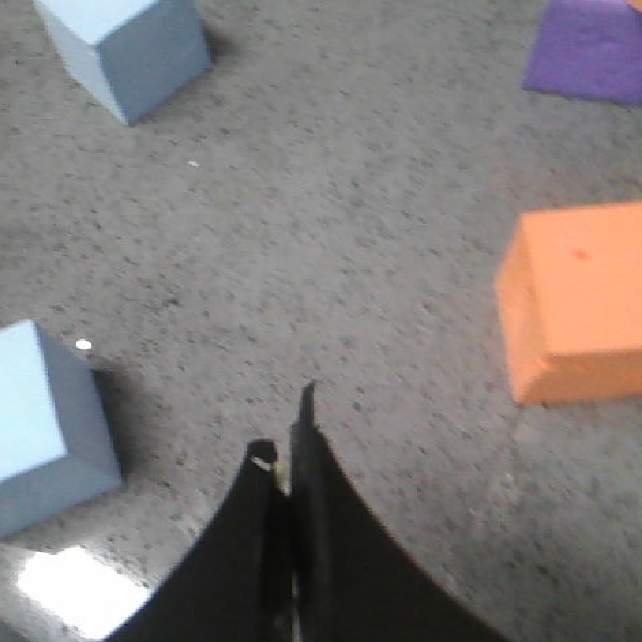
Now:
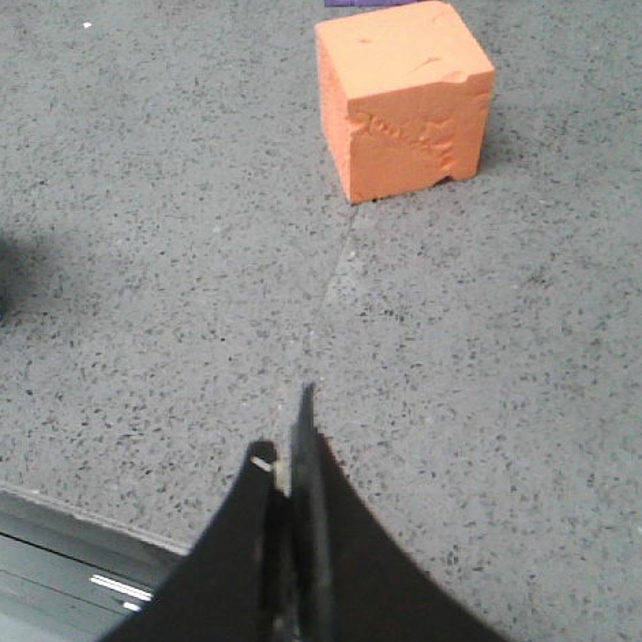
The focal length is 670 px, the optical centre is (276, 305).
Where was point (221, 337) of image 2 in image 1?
hidden
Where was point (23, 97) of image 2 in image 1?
[156, 166]
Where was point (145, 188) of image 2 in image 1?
[282, 329]
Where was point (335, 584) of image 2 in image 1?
on the gripper
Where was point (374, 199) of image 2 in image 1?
[544, 403]
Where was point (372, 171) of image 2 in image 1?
[553, 390]
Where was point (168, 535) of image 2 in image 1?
out of view
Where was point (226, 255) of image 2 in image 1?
[364, 446]
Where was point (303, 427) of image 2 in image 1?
moved
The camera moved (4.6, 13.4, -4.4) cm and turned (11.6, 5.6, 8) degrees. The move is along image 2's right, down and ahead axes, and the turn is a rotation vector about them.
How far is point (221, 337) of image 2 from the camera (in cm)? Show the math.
In image 1: hidden, so can't triangulate
Depth by eye ≈ 28.3 cm
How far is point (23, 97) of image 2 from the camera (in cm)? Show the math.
In image 1: (156, 166)
Lens distortion: small
Corrected for the turn = (156, 166) rotated by (-11.6, -5.6, -8) degrees = (81, 324)
Shift in y = 324 − 97 = 227 px
Pixels from centre = 324 − 305 = 19 px
Depth = (focal length × move down − pixels from centre × move ahead) ÷ shift = (670 × 13.4 − 19 × (-4.4)) ÷ 227 = (8978 − (-83.6)) ÷ 227 = 9061.6 ÷ 227 = 39.9 cm
